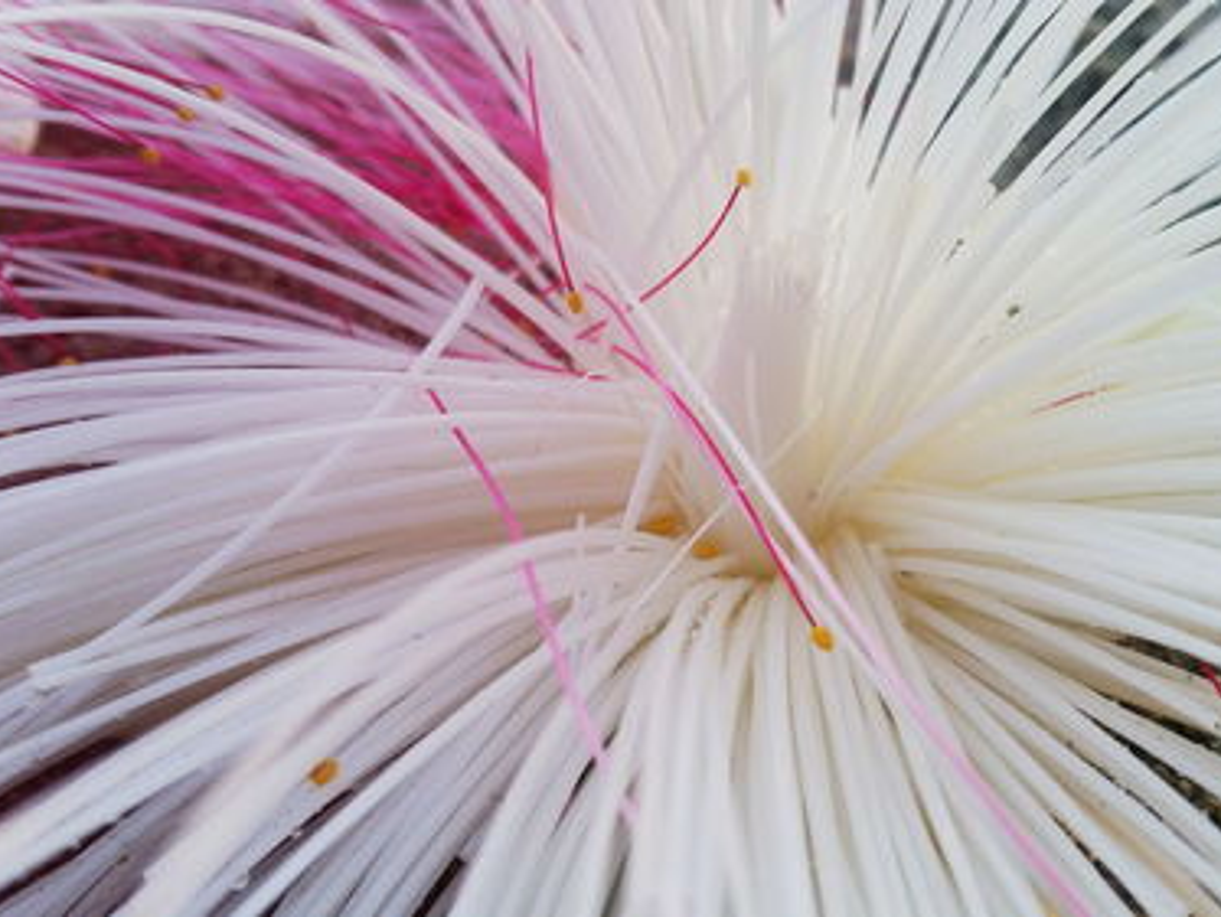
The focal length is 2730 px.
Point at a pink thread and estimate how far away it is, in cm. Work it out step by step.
Position in the image: (533, 589)
Opposite edges: (432, 389), (625, 810)
Size in pixels = √((625 - 432)² + (810 - 389)²) = 463 px
Real size ≈ 2.4 cm
Depth = focal length × real size / size in pixels = 2730 × 2.4 / 463 = 14.2 cm
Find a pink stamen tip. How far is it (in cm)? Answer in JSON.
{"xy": [703, 243], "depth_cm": 16.1}
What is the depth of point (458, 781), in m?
0.151
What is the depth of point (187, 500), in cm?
15.4
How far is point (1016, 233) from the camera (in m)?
0.161
